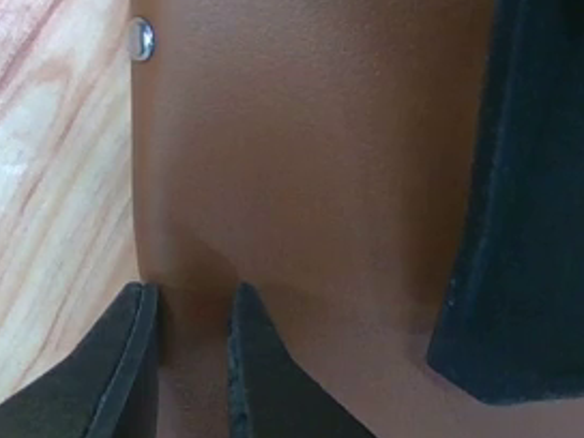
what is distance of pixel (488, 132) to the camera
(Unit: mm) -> 109 millimeters
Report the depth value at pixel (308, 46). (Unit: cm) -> 14.6 centimeters
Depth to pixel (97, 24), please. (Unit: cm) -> 14.6 centimeters
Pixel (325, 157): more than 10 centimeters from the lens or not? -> yep
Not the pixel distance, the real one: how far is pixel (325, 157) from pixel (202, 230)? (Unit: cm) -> 2.4 centimeters
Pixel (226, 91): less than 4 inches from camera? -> nope
